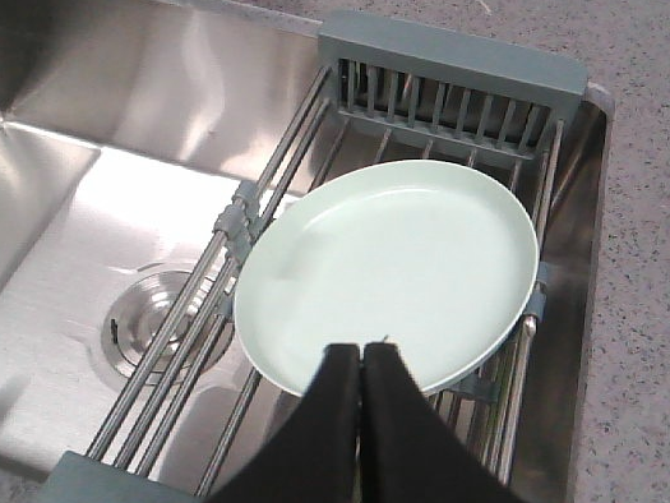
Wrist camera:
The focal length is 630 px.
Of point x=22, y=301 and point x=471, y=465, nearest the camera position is point x=471, y=465.
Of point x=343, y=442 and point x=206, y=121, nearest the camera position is point x=343, y=442.
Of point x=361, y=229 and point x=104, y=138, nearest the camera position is point x=361, y=229.
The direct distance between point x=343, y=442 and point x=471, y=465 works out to 0.6 inches.
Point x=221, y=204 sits 24.6 inches from the camera.
